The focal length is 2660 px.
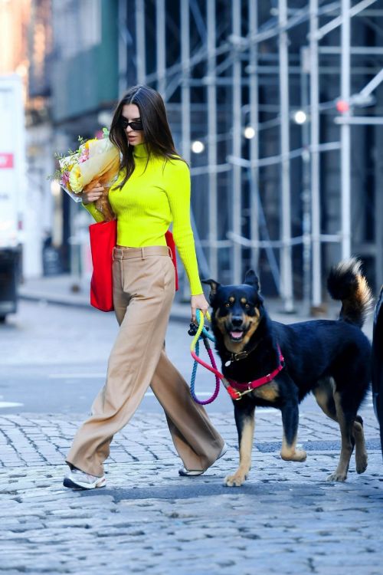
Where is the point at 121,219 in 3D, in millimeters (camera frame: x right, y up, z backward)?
(-349, 337, -13242)

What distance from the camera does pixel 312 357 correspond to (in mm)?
13531

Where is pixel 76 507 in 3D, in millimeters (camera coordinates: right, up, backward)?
(-518, -993, -12047)

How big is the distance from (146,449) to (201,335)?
210cm

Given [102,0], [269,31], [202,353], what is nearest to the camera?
[202,353]

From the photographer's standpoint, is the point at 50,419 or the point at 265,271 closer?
the point at 50,419

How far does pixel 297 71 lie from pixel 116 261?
32167 millimetres

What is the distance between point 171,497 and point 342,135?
77.6 ft

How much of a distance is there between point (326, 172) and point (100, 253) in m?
34.1

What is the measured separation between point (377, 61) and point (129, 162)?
107 ft

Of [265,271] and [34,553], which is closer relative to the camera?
[34,553]

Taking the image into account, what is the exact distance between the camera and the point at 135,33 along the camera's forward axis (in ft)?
193

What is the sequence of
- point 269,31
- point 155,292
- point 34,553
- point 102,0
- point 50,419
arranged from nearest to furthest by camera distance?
point 34,553 → point 155,292 → point 50,419 → point 269,31 → point 102,0

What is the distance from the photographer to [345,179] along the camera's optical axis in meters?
35.9

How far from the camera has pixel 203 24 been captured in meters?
50.6

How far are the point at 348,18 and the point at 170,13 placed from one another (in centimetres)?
1959

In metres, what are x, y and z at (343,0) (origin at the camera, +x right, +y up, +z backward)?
(2.05, 3.86, -35.84)

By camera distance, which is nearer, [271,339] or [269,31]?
[271,339]

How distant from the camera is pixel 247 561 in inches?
386

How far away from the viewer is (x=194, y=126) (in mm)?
53812

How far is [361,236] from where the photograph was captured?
46.1m

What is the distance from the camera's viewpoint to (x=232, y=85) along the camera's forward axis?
49.0 m

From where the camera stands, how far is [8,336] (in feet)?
121
